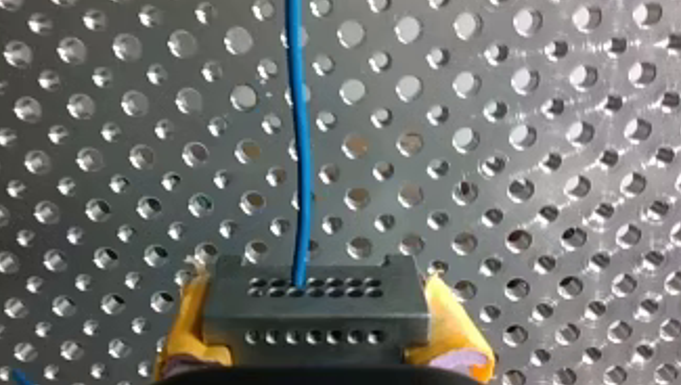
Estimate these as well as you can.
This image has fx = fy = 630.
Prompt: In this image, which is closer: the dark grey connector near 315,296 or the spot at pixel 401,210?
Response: The dark grey connector near 315,296.

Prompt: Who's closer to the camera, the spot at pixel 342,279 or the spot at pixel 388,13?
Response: The spot at pixel 342,279.

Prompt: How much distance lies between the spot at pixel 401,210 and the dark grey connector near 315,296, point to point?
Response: 12.4cm.

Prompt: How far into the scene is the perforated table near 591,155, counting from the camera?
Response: 23.6cm.

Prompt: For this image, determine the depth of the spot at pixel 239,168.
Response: 23.5cm.

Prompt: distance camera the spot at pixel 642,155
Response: 23.6cm.

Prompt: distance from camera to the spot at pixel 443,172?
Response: 23.9cm.

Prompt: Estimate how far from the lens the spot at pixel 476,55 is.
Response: 22.6cm.

